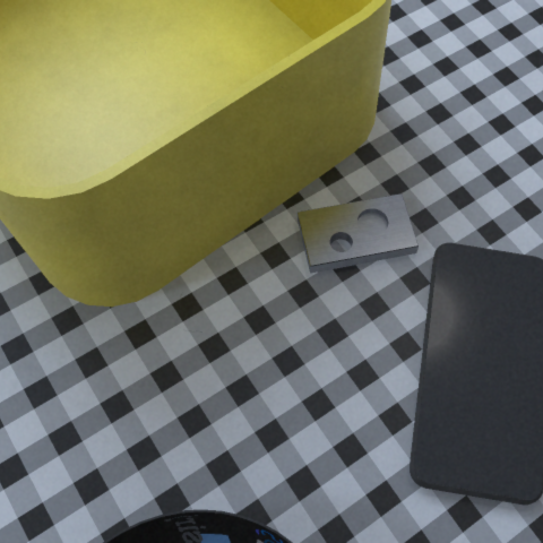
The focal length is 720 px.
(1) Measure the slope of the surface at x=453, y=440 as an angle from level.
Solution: About 0 degrees.
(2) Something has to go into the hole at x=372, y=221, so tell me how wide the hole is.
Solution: About 2.0cm.
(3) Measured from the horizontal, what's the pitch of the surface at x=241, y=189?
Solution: About 90 degrees.
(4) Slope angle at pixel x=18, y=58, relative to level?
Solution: About 0 degrees.
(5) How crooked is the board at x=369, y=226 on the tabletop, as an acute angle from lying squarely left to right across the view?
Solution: About 11 degrees.
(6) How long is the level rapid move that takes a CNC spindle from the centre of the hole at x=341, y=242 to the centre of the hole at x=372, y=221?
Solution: About 2.6cm.
